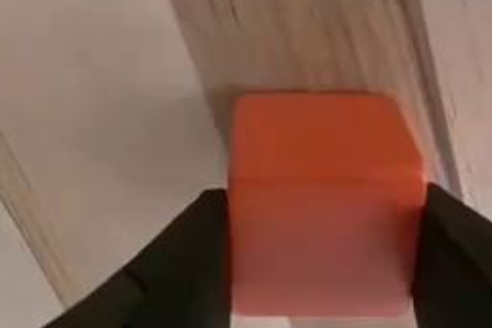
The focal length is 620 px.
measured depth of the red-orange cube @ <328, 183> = 9.3 centimetres
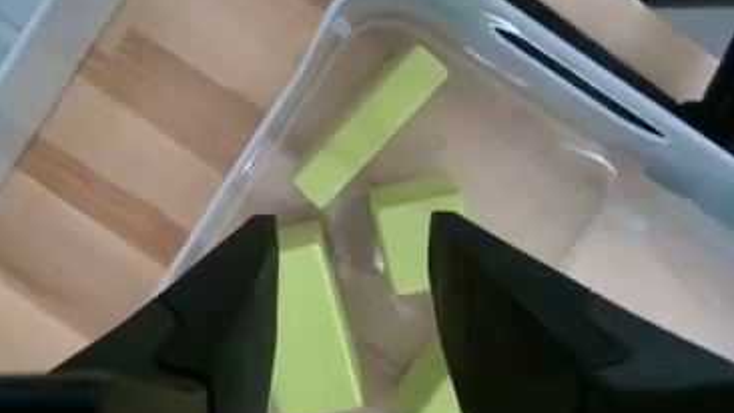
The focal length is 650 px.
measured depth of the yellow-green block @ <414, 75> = 20.9 centimetres
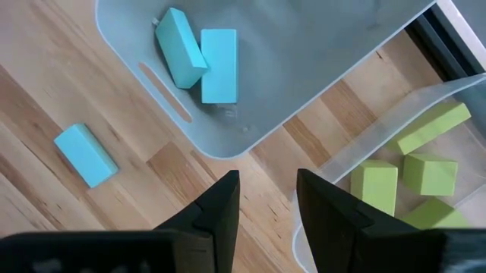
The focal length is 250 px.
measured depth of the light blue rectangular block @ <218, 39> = 20.1 centimetres
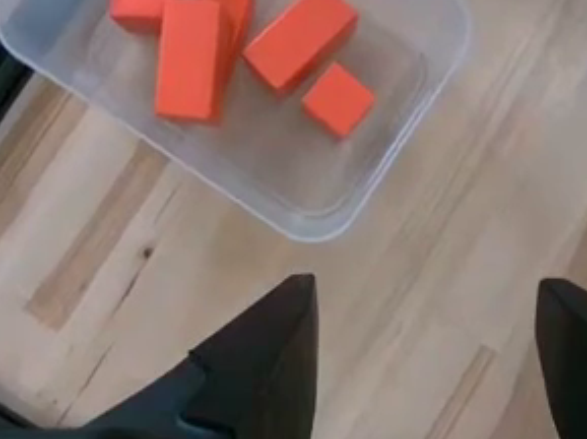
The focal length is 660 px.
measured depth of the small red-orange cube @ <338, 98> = 35.7 centimetres
